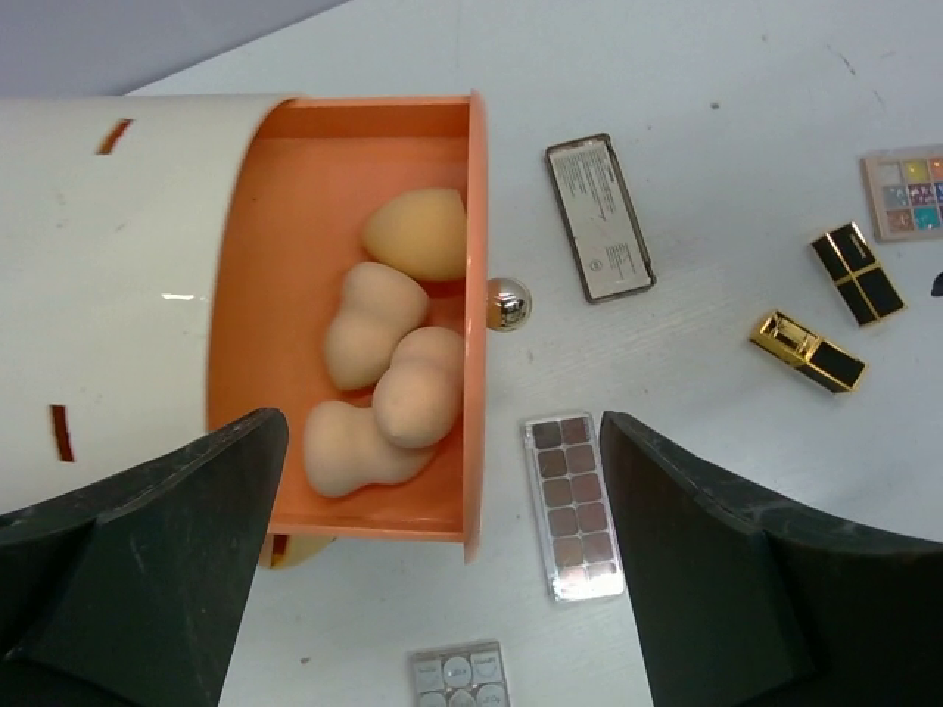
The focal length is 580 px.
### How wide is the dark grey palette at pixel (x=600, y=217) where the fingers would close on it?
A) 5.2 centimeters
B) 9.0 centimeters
A

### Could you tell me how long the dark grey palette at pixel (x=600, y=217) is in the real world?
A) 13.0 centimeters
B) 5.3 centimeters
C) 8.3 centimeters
A

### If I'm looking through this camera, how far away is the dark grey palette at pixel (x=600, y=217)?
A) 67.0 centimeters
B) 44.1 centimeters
B

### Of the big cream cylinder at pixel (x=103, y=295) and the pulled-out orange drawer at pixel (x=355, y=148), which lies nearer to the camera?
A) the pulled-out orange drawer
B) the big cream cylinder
B

